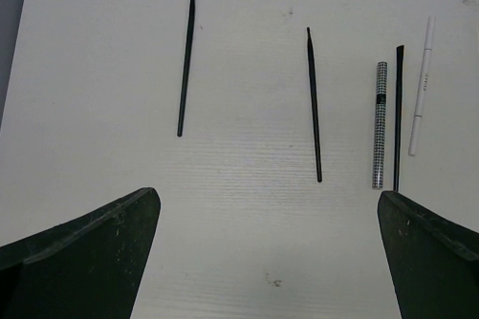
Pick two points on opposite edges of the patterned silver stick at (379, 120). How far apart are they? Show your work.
Actual size ~ 12.7 cm
Edges: (377, 188), (382, 62)
Apparent size = sqrt((382 - 377)**2 + (188 - 62)**2) = 126 px
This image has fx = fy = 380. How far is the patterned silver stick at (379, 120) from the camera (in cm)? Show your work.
Distance from the camera = focal length * actual size / apparent size = 380 * 12.7 / 126 = 38.3 cm
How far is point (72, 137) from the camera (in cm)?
36.9
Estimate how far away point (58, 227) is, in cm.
10.1
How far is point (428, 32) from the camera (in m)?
0.389
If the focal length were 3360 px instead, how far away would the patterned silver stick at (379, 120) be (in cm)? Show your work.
Distance from the camera = focal length * actual size / apparent size = 3360 * 12.7 / 126 = 338.7 cm
